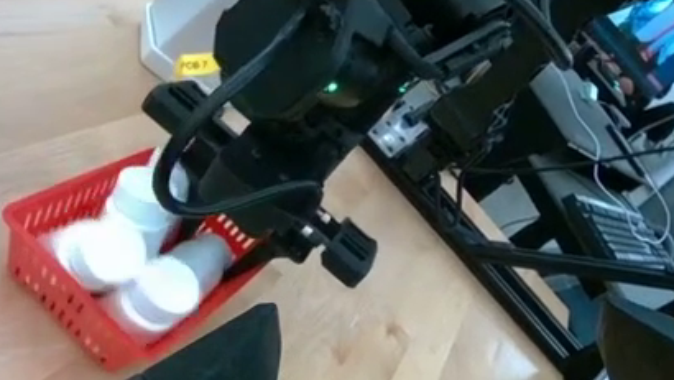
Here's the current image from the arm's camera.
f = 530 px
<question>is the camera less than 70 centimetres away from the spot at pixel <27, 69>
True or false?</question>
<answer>True</answer>
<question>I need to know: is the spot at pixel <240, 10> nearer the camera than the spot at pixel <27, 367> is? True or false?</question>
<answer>True</answer>
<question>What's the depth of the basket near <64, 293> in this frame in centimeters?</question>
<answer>Relative to the camera, the basket near <64, 293> sits at a depth of 30.7 centimetres.</answer>
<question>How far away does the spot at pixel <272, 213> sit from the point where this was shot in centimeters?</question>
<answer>The spot at pixel <272, 213> has a depth from the camera of 30.1 centimetres.</answer>
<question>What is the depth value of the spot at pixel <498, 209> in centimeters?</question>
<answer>By my estimate, the spot at pixel <498, 209> is 103.7 centimetres from the camera.</answer>
